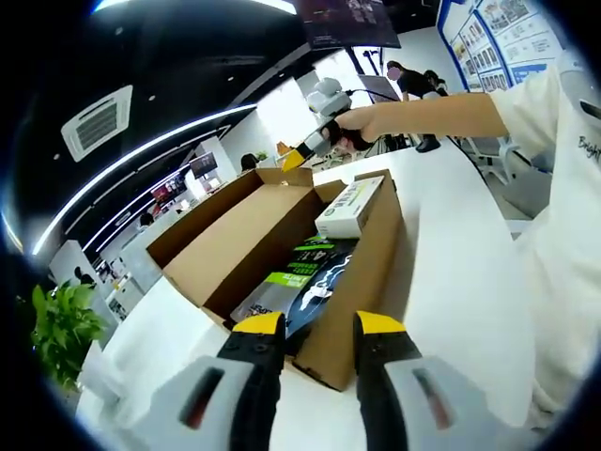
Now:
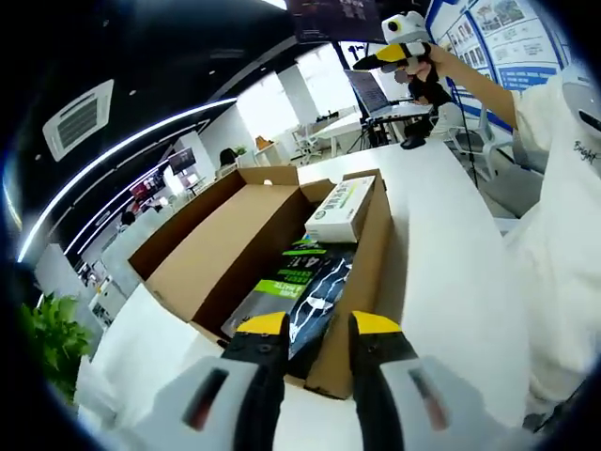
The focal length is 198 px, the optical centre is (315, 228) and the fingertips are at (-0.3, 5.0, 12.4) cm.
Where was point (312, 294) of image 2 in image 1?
[317, 284]
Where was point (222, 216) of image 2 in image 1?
[237, 214]
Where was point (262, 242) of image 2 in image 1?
[274, 239]
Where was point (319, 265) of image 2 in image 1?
[326, 258]
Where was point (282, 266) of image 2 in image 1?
[292, 260]
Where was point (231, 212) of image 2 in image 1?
[246, 210]
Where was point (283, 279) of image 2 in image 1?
[291, 271]
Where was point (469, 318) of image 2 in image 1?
[474, 316]
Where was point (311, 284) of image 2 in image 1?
[316, 275]
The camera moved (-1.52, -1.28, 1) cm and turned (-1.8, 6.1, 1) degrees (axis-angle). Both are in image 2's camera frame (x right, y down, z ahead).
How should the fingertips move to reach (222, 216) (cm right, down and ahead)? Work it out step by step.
Same point in image 1: (237, 214)
Lens distortion: too large to triangulate
Estimated depth ≈ 32.2 cm
Right of the camera ≈ -16.4 cm
Down from the camera ≈ -2.0 cm
From the fingertips = (right, down, depth) − fingertips = (-16.4, -2.0, 32.2) − (-0.3, 5.0, 12.4) = (-16.1, -7.0, 19.8) cm
Would the fingertips close on that exact spot? no
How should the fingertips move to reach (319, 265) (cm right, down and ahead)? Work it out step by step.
Same point in image 1: (326, 258)
Lens distortion: small
Without the rotation = (326, 258) rotated by (1.8, -6.1, -1) degrees = (305, 252)
Disparity in x = 305 − 319 = -14 px
Pixels from centre = 305 − 315 = -10 px
Depth = (focal length × move right − pixels from centre × move ahead) / disparity = (198 × (-1.52) − (-10) × 1) / (-14) = (-300.96 − (-10)) / (-14) = -290.96 / (-14) = 20.8 cm
Right of the camera = (x − centre x) × depth / focal length = (319 − 315) × 20.8 / 198 = 0.4 cm
Down from the camera = (y − centre y) × depth / focal length = (265 − 228) × 20.8 / 198 = 3.9 cm
From the fingertips = (right, down, depth) − fingertips = (0.4, 3.9, 20.8) − (-0.3, 5.0, 12.4) = (0.7, -1.1, 8.4) cm
Would the fingertips close on that exact spot? no
